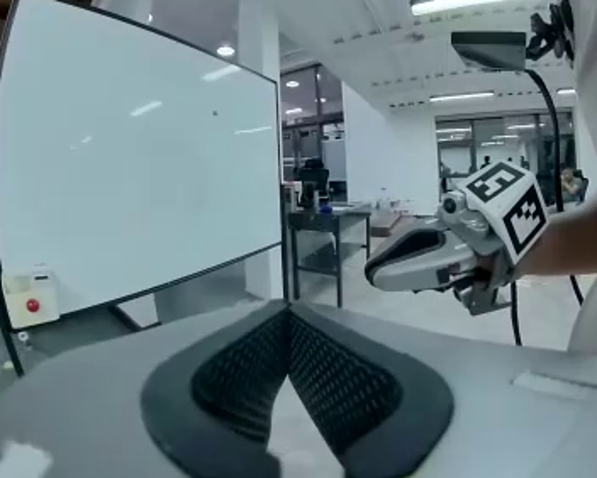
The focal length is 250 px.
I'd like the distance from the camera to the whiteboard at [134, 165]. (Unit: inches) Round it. Approx. 26 in.
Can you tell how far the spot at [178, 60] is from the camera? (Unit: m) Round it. Approx. 0.70 m.
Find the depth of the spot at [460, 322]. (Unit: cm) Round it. Approx. 194 cm.
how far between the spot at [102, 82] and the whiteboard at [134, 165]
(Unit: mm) Approx. 267 mm.
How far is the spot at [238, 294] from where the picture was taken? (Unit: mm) Approx. 2051 mm.
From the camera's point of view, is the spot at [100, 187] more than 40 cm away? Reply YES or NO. YES.
